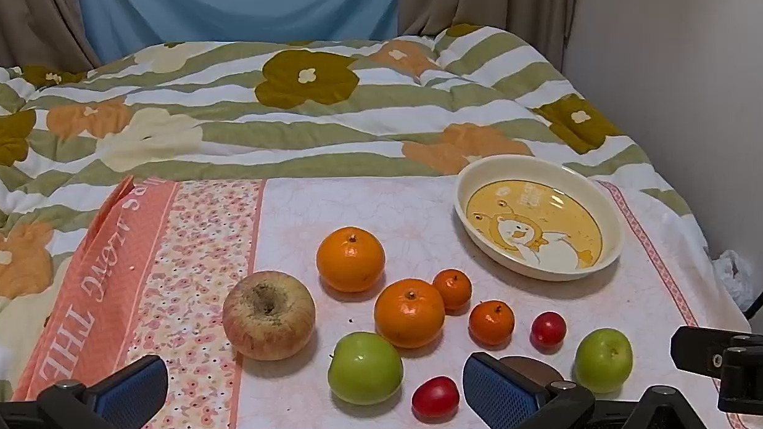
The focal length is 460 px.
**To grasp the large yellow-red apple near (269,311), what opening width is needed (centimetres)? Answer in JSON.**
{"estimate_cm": 7}

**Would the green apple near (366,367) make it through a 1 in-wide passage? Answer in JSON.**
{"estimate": false}

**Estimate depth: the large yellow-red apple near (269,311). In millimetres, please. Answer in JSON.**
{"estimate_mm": 344}

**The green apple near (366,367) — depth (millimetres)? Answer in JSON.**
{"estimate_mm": 317}

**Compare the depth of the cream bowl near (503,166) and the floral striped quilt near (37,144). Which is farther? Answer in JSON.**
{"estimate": "floral striped quilt"}

